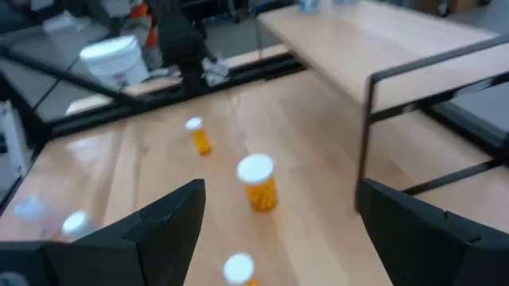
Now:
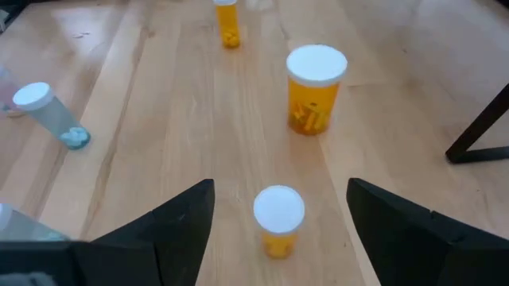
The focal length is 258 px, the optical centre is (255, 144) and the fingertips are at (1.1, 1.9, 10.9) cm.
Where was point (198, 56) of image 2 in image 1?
[182, 163]
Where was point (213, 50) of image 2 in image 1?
[192, 157]
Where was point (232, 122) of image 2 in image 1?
[211, 211]
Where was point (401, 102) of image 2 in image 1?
[326, 174]
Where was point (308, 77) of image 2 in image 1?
[252, 179]
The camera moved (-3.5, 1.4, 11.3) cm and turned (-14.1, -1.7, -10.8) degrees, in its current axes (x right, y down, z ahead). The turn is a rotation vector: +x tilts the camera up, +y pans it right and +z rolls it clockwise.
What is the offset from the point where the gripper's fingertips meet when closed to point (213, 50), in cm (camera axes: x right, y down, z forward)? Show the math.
In image 1: (192, 157)
Lens distortion: small
With the camera's turn undone = (192, 157) rotated by (14.1, 1.7, 10.8) degrees = (203, 82)
Disparity in y = 82 - 50 = 32 px
Pixels from centre = 82 - 144 = -62 px
Depth = (focal length * move down - pixels from centre * move ahead) / disparity = (258 * 1.4 - (-62) * 11.3) / 32 = (361.2 - (-700.6)) / 32 = 1061.8 / 32 = 33.2 cm
Right of the camera = (x - centre x) * depth / focal length = (213 - 255) * 33.2 / 258 = -5.4 cm
Down from the camera = (y - centre y) * depth / focal length = (50 - 144) * 33.2 / 258 = -12.1 cm
From the fingertips = (right, down, depth) - fingertips = (-5.4, -12.1, 33.2) - (1.1, 1.9, 10.9) = (-6.5, -14.0, 22.3) cm
If I closed now, would that point be between the fingertips? no
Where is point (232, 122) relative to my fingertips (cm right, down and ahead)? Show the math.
In image 1: (211, 211)
Lens distortion: small
With the camera's turn undone = (211, 211) rotated by (14.1, 1.7, 10.8) degrees = (214, 138)
Disparity in x = 214 - 232 = -18 px
Pixels from centre = 214 - 255 = -41 px
Depth = (focal length * move right - pixels from centre * move ahead) / disparity = (258 * (-3.5) - (-41) * 11.3) / (-18) = (-903 - (-463.3)) / (-18) = -439.7 / (-18) = 24.4 cm
Right of the camera = (x - centre x) * depth / focal length = (232 - 255) * 24.4 / 258 = -2.2 cm
Down from the camera = (y - centre y) * depth / focal length = (122 - 144) * 24.4 / 258 = -2.1 cm
From the fingertips = (right, down, depth) - fingertips = (-2.2, -2.1, 24.4) - (1.1, 1.9, 10.9) = (-3.3, -4.0, 13.5) cm
If I closed now, would that point be between the fingertips? no
